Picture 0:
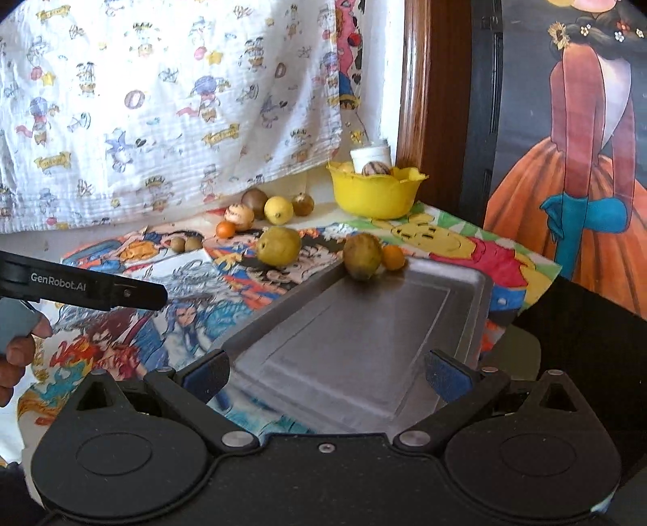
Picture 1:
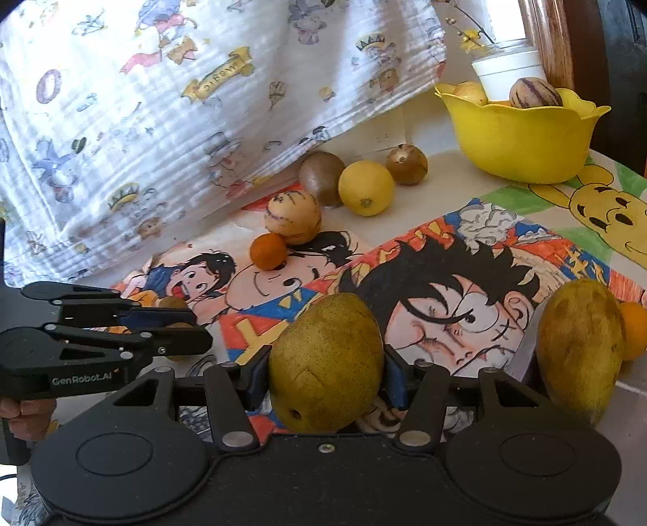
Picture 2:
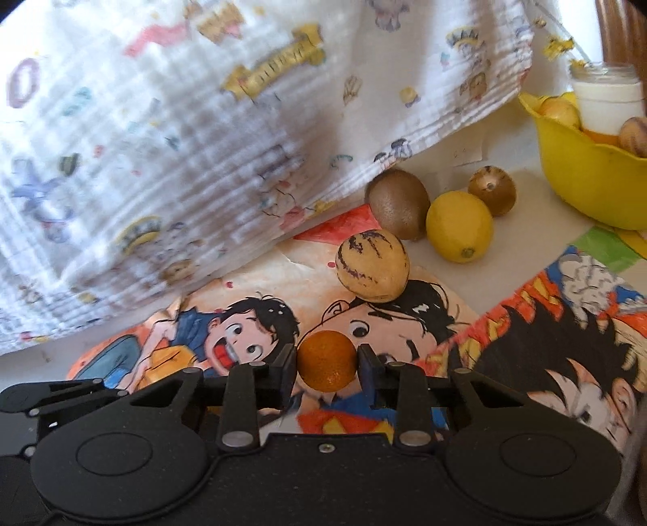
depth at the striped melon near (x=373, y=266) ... 7.6 in
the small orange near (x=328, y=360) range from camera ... 4.9 in
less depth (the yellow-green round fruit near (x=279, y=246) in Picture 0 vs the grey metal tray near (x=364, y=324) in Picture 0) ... the grey metal tray
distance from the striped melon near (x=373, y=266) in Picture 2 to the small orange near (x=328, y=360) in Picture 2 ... 3.4 in
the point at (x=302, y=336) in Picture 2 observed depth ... 8.5 in
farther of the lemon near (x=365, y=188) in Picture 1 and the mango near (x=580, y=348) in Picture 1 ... the lemon
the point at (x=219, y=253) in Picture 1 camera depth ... 11.9 in
